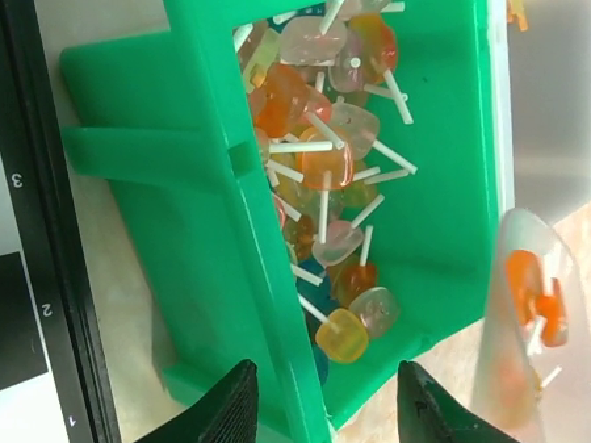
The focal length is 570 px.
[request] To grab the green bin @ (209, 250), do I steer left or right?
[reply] Left.
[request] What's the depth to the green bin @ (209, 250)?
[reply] 16 cm.
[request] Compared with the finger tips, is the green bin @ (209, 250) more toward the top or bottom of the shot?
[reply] Top.
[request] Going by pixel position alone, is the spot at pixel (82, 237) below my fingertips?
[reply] No.
